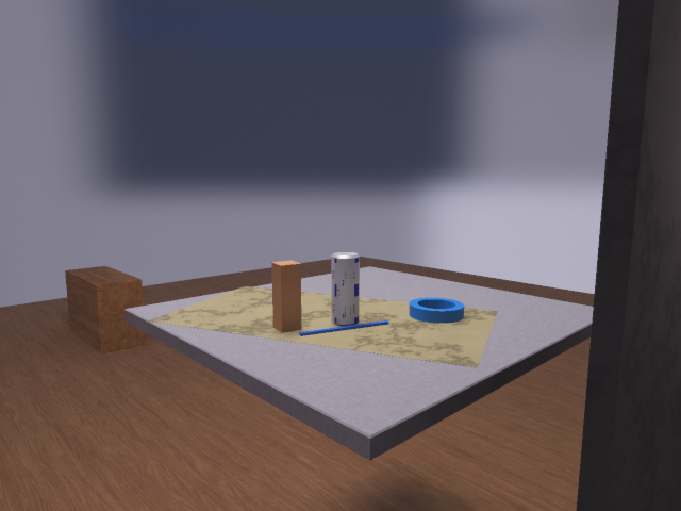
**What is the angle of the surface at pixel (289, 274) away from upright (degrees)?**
0 deg

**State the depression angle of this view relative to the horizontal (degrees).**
9 deg

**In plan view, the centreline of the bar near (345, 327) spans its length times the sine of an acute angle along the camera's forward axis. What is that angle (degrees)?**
25 deg

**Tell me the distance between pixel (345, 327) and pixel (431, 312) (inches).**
6.8 inches

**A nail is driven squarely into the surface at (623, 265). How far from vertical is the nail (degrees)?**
90 deg

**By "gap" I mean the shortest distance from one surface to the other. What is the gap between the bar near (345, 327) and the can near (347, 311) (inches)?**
0.3 inches

